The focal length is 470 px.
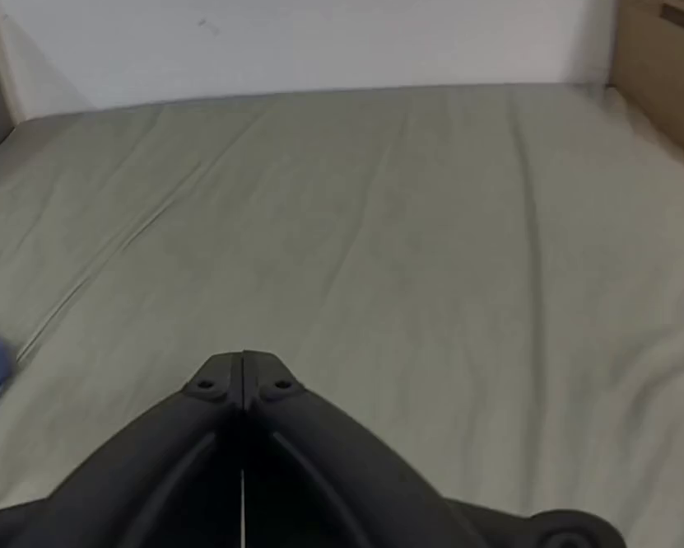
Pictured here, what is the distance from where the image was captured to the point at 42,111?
100.4 cm

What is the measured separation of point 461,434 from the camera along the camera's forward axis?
0.36m

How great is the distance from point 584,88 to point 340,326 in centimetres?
82.2

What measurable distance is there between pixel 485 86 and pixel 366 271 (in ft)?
2.07

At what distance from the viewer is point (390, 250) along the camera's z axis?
535 millimetres

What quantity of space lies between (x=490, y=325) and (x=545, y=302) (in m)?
0.07

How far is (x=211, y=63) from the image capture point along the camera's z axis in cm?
93.3

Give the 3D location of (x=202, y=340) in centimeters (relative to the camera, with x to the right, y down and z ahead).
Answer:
(-13.1, 6.7, 43.8)

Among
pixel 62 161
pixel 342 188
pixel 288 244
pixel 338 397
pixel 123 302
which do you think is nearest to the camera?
pixel 338 397

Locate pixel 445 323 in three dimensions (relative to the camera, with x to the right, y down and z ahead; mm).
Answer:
(99, 49, 447)

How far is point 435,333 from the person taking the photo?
0.44 metres

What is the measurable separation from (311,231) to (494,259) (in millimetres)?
217

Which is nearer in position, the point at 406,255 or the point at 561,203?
the point at 406,255

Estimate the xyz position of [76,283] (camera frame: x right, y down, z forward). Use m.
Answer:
(-0.309, 0.022, 0.494)

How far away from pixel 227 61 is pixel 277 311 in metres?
0.71

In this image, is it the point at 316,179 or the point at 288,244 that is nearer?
the point at 288,244

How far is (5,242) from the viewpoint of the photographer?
22.00 inches

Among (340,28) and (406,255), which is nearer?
(406,255)

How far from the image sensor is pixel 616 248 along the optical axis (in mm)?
508

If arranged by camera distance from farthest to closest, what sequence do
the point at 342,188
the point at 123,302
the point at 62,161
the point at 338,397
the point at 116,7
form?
the point at 116,7
the point at 62,161
the point at 342,188
the point at 123,302
the point at 338,397

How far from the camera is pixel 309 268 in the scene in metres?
0.52

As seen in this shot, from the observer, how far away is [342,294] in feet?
1.59

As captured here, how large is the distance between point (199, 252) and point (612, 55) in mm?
986
